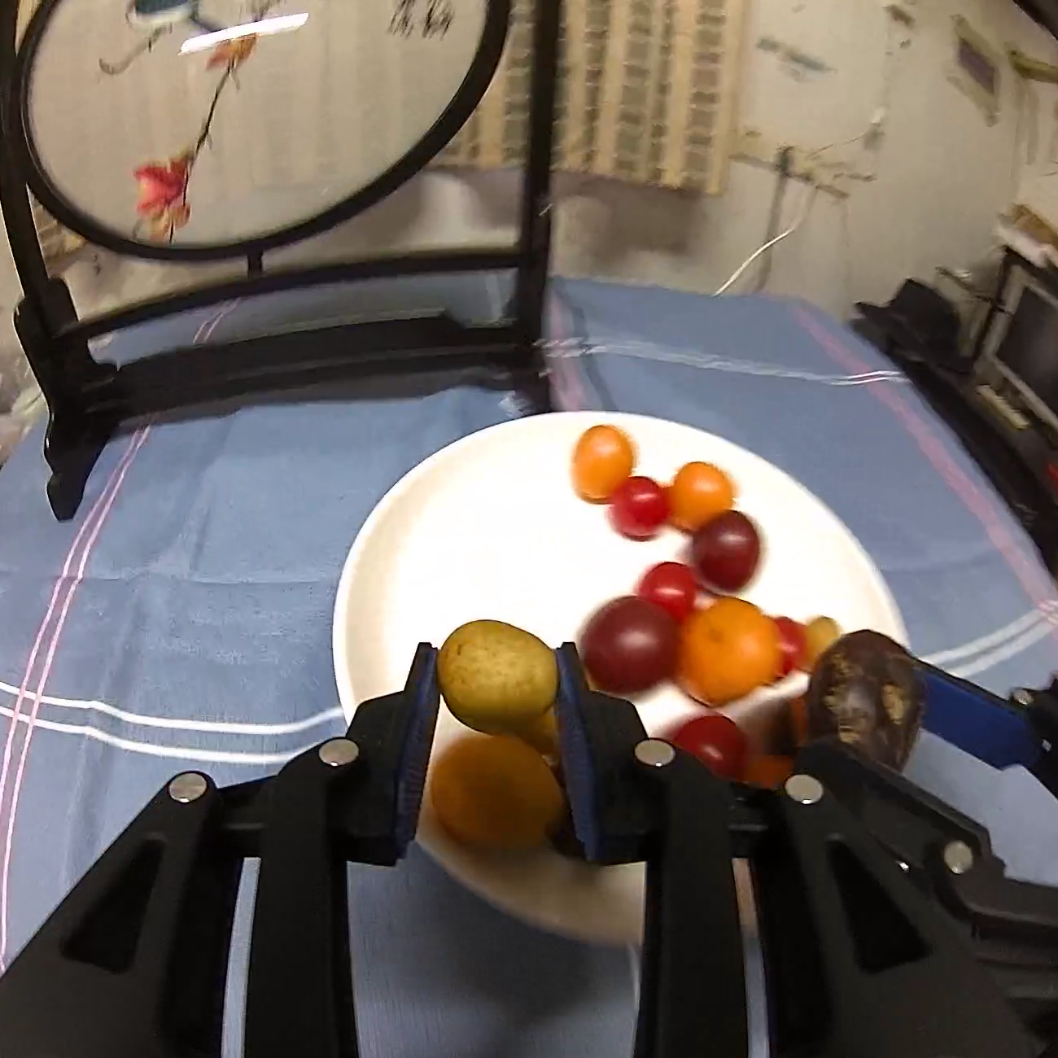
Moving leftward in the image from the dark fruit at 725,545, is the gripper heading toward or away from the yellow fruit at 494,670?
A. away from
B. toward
B. toward
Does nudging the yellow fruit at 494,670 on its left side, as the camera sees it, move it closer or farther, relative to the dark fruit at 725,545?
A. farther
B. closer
B. closer
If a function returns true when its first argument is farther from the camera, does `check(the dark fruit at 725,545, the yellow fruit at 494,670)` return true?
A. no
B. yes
B. yes
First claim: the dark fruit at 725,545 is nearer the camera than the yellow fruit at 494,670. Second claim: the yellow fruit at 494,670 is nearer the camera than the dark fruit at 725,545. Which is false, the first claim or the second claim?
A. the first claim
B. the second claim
A. the first claim
